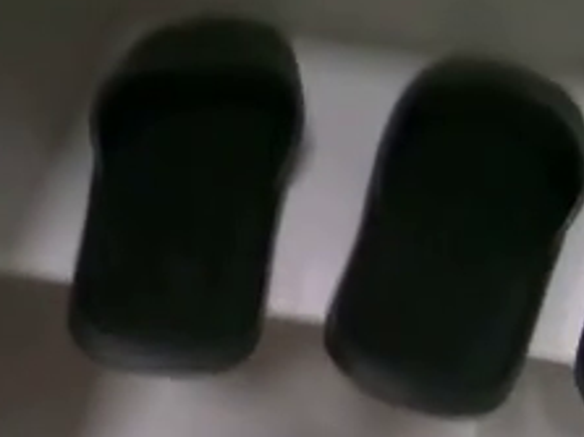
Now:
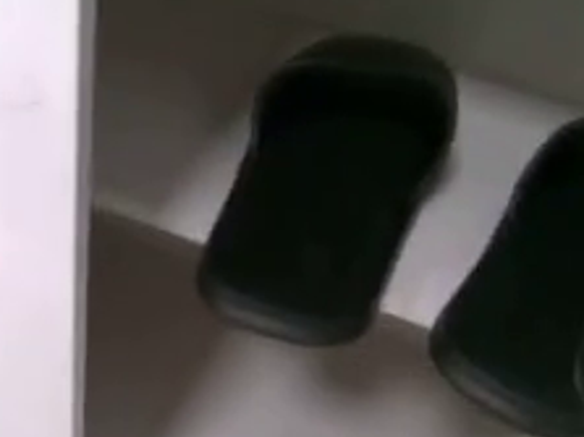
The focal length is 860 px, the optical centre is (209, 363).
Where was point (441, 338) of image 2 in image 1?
[335, 332]
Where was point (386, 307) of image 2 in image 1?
[272, 311]
